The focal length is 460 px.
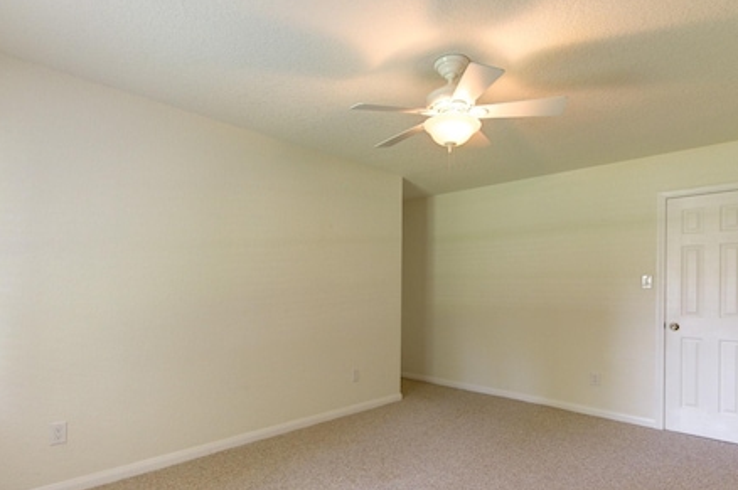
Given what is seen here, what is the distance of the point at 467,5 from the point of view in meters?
1.95

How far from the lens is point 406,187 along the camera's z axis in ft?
17.0

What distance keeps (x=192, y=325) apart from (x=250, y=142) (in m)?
1.39

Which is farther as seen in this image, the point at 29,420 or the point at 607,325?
the point at 607,325

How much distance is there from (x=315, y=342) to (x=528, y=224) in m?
2.46

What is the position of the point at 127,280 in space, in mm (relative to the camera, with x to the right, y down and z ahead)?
(-1452, 219, 2672)

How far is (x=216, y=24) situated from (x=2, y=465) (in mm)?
2376

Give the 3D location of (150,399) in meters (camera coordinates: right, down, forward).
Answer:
(-1.36, 0.97, 2.72)

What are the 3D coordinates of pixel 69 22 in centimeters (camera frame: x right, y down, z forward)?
(-131, -96, 204)

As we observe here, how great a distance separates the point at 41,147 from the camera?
240 cm

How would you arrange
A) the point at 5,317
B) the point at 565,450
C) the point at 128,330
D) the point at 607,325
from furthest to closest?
the point at 607,325, the point at 565,450, the point at 128,330, the point at 5,317

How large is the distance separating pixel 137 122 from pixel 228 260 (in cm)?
103

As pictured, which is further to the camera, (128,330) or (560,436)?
(560,436)

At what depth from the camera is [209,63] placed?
239 centimetres

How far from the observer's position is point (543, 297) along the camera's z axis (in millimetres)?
4583

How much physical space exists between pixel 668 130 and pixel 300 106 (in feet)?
8.36

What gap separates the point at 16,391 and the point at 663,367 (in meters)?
4.55

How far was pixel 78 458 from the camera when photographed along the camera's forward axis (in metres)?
2.40

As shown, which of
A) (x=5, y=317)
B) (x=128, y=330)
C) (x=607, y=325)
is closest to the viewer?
(x=5, y=317)

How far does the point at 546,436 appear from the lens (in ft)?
11.6

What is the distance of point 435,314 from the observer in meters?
5.43

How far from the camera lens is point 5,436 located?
215 cm

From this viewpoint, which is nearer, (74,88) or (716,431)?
(74,88)
